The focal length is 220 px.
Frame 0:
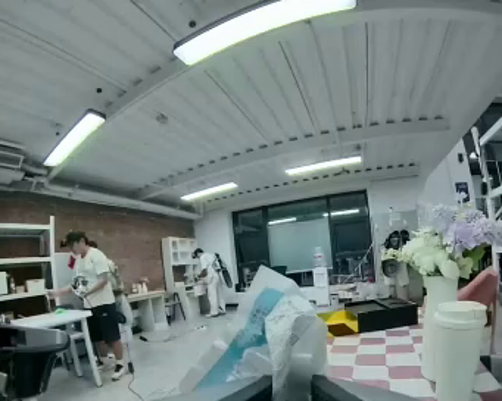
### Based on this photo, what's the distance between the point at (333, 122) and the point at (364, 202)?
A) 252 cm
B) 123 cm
A

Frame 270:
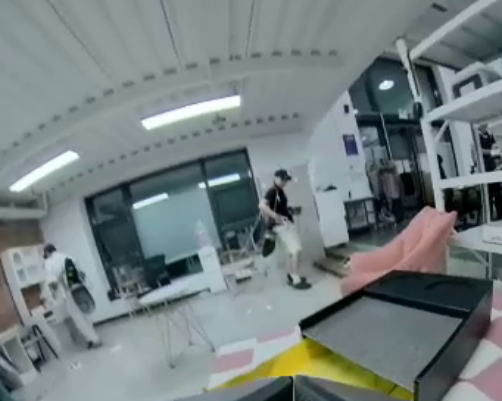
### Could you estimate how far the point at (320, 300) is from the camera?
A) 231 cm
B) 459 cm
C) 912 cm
A

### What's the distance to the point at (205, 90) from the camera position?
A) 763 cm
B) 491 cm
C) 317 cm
C

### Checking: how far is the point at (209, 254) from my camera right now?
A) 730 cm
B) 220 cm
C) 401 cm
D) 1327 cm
C

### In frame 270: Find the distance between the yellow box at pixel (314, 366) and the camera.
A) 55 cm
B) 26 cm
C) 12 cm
B

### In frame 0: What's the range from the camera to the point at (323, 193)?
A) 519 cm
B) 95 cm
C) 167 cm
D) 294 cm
A

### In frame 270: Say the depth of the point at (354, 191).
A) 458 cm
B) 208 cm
A

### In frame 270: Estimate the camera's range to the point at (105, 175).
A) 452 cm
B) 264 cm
A

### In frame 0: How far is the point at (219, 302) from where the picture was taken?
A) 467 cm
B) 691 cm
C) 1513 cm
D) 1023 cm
A

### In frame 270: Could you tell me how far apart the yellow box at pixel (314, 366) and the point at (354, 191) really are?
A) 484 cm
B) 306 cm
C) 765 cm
A

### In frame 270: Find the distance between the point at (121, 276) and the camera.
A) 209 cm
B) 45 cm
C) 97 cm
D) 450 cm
D

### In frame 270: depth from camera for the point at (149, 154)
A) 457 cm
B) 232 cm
A

